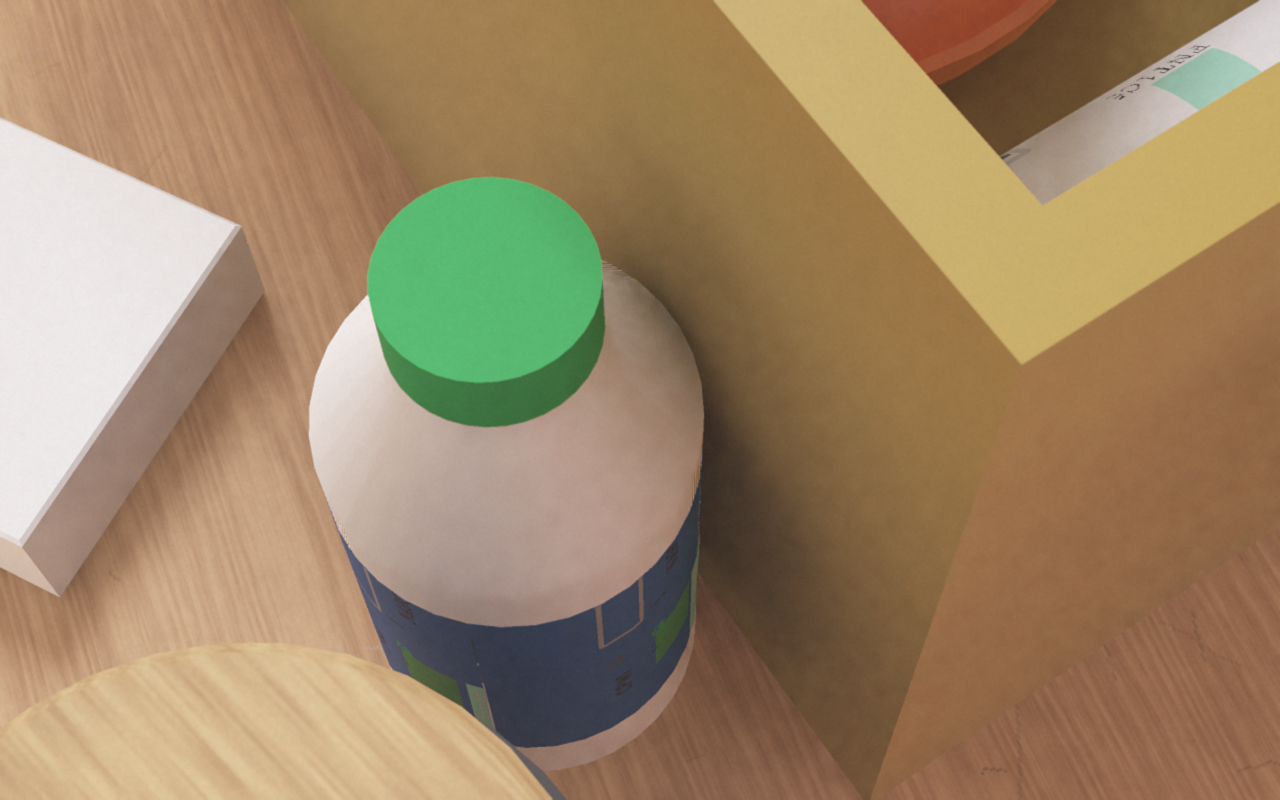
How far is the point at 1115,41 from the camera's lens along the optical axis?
0.42 meters

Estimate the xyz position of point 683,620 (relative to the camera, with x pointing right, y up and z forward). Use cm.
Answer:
(0.7, -3.7, 33.6)

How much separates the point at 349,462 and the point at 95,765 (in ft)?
0.24

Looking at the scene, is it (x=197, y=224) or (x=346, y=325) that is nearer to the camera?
(x=346, y=325)

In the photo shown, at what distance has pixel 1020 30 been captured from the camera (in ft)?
1.25

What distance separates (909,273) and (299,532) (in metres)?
0.19

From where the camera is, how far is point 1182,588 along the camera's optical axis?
0.37 meters

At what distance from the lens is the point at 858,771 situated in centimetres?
34.8

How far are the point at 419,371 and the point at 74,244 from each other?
0.489 feet

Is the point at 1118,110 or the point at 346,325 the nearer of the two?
the point at 346,325

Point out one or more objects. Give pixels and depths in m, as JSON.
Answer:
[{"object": "bottle", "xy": [517, 469], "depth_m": 0.268}]

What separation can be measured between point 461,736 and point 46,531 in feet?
0.54

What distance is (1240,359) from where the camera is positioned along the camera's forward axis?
0.26m

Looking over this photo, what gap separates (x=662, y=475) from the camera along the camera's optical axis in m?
0.28

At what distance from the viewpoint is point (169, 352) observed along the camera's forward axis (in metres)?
0.37

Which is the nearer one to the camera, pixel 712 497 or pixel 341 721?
pixel 341 721

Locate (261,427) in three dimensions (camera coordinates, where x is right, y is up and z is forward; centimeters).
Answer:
(-7.3, -0.5, 38.9)

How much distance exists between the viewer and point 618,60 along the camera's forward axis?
261 millimetres
